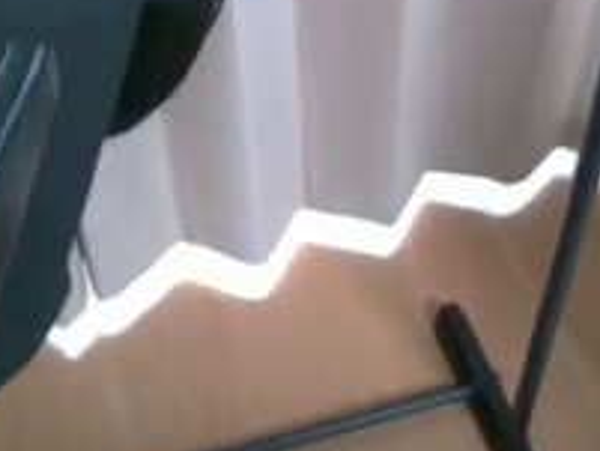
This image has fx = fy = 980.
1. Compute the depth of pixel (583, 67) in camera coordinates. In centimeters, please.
The depth is 128.8 cm.
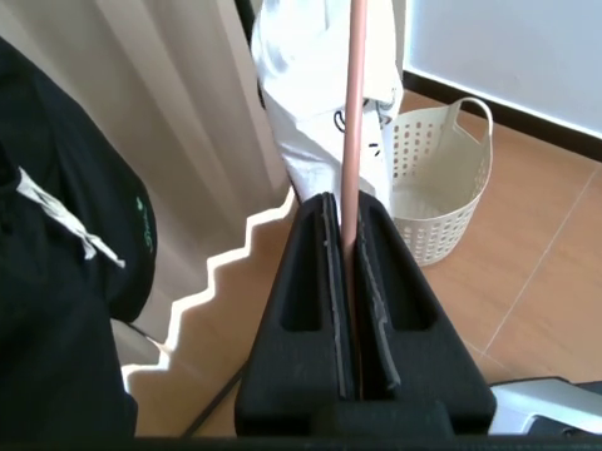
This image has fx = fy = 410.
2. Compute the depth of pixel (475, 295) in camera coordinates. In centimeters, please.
The depth is 123.5 cm.
